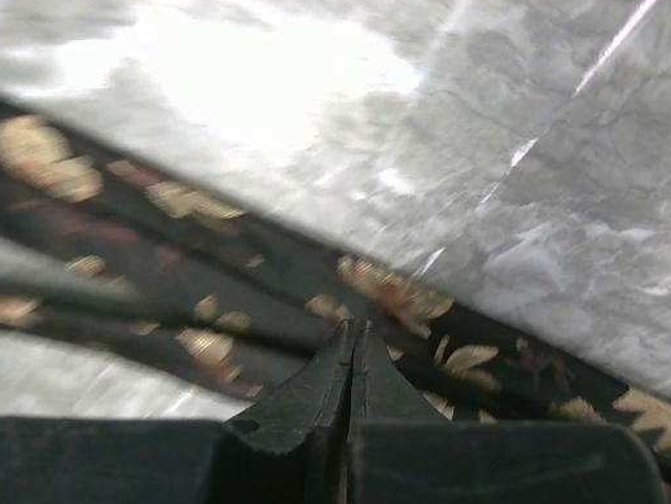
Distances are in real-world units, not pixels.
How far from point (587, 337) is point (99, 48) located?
167 millimetres

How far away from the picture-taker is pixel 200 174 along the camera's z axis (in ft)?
0.513

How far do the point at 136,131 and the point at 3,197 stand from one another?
47 millimetres

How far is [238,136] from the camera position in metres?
0.149

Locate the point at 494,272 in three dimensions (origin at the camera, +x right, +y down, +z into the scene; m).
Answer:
(0.049, 0.006, 0.152)

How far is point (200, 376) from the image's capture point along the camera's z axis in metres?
0.176

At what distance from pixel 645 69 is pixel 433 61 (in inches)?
2.05

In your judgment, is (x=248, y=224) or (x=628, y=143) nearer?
(x=628, y=143)

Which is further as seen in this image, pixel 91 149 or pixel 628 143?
pixel 91 149

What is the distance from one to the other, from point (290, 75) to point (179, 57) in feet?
0.101

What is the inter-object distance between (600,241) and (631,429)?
0.068 metres

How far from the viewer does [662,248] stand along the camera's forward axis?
0.139 metres

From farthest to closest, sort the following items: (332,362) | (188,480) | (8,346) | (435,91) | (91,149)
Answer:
(8,346) → (91,149) → (435,91) → (332,362) → (188,480)

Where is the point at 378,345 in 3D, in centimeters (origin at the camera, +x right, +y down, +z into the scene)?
(1.1, 2.3, 12.2)

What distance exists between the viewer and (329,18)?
5.12 inches

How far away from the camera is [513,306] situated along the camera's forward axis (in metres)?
0.156

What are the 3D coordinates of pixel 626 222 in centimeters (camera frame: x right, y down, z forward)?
(8.2, -0.9, 13.8)

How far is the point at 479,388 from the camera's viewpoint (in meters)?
0.165

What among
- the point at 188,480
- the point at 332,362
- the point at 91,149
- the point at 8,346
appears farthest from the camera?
the point at 8,346

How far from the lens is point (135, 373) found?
200 millimetres

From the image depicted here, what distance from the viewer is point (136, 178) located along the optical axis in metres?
0.159

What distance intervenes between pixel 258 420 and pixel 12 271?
15.1cm
